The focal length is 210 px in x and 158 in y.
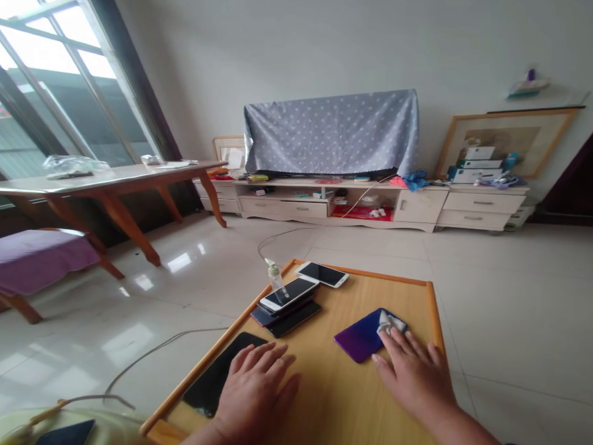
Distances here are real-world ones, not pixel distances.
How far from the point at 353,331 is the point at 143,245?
162.9cm

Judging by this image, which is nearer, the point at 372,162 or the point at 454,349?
the point at 454,349

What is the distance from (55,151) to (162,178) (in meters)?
1.210

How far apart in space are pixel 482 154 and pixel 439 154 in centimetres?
31.6

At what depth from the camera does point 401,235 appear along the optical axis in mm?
1724

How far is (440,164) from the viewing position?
176.9cm

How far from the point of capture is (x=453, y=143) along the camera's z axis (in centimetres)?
168.7

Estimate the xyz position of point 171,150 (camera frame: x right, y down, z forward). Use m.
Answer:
(-1.310, -0.998, 2.441)

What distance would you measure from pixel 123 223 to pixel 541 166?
302.0cm

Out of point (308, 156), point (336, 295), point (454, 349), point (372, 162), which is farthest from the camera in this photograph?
point (308, 156)

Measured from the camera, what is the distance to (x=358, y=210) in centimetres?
205.4

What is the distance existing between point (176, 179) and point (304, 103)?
1.214 m

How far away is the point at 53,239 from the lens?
1.292 meters

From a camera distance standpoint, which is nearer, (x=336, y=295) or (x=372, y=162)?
(x=336, y=295)

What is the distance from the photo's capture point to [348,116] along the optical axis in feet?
5.491

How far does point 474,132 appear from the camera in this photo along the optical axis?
63.94 inches

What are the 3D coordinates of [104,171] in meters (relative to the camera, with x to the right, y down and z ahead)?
(-1.448, -0.502, 1.769)

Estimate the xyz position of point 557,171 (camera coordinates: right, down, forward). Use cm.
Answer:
(205.5, -53.4, 159.6)

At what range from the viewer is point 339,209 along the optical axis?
82.94 inches

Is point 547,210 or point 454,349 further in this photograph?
point 547,210

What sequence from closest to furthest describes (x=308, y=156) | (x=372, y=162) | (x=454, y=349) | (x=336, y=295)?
1. (x=336, y=295)
2. (x=454, y=349)
3. (x=372, y=162)
4. (x=308, y=156)

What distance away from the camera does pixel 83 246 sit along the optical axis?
1325 mm

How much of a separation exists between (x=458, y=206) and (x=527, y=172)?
2.037ft
